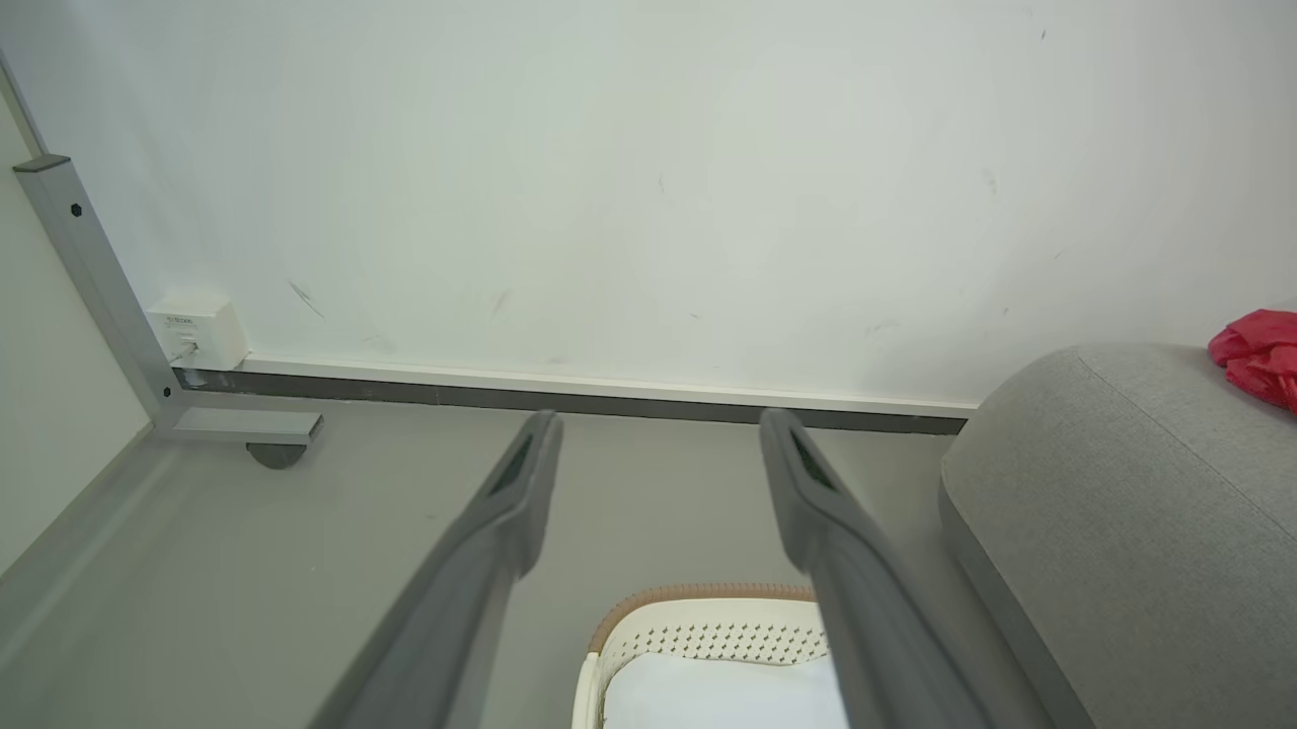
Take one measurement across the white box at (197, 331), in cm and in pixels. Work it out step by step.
Actual size ≈ 11.0 cm
Endpoints: (182, 293), (213, 369)
Size in pixels = sqrt((213 - 182)^2 + (369 - 293)^2) = 82 px
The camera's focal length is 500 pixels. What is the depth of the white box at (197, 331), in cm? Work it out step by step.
Distance from the camera = focal length * actual size / size in pixels = 500 * 11.0 / 82 = 67.1 cm
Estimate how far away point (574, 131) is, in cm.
57.9
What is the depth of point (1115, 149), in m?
0.618
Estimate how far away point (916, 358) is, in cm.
81.4
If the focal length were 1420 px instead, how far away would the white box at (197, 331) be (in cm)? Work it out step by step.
Distance from the camera = focal length * actual size / size in pixels = 1420 * 11.0 / 82 = 190.5 cm
